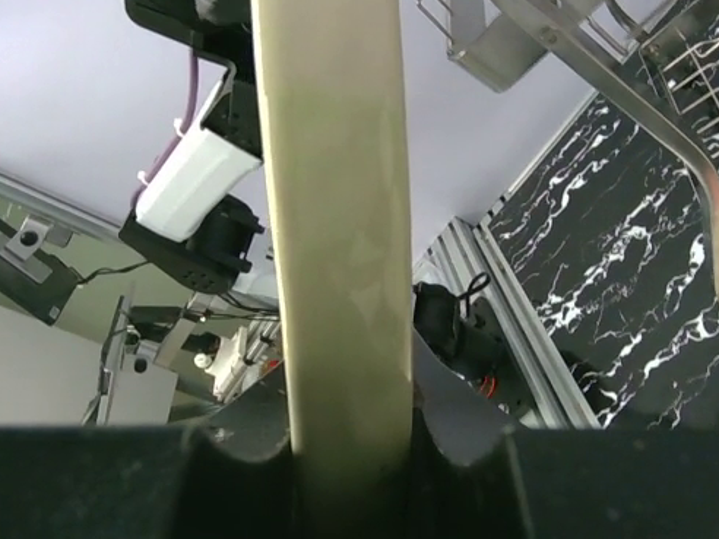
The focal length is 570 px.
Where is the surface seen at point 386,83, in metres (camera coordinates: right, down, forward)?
(0.004, -0.025, 0.075)

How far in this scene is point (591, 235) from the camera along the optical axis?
671 mm

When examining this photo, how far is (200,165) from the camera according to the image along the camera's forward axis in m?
0.455

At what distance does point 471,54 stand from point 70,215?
0.791m

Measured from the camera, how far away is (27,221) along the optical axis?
2.817 ft

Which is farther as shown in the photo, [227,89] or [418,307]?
[418,307]

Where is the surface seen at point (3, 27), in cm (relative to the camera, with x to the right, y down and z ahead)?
(-46.1, -31.4, 72.7)

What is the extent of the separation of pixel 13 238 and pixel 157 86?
0.325 metres

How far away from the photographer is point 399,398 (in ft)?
0.276

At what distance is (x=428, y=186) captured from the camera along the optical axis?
36.56 inches

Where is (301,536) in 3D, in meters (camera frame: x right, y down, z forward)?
(-0.009, 0.040, 0.087)

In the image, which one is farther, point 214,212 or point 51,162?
point 51,162

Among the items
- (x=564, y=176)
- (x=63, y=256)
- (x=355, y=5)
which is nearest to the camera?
(x=355, y=5)

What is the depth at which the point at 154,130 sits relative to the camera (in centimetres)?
82.5

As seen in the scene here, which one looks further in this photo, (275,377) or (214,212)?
(214,212)

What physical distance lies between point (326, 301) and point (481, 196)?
89.6 centimetres

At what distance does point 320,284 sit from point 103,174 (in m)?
0.884

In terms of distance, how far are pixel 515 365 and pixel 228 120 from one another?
460 millimetres

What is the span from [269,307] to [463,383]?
0.873m

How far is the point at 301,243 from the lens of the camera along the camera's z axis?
0.078 meters

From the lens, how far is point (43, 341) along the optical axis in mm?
2539

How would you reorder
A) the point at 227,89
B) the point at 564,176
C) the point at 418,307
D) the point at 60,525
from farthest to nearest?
the point at 564,176
the point at 418,307
the point at 227,89
the point at 60,525

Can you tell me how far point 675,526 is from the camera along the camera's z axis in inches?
1.36
